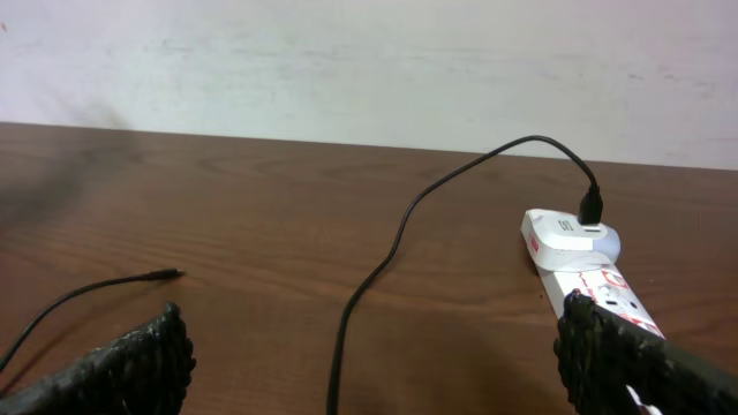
To get my fingers lined up with the small plug @ (590, 206), which way and how far do I move sideways?
A. right: 198 millimeters B. left: 198 millimeters

A

How much reach is still needed along the approach axis to get level with the small plug @ (590, 206)?
A. 366 millimeters B. 142 millimeters C. 228 millimeters

C

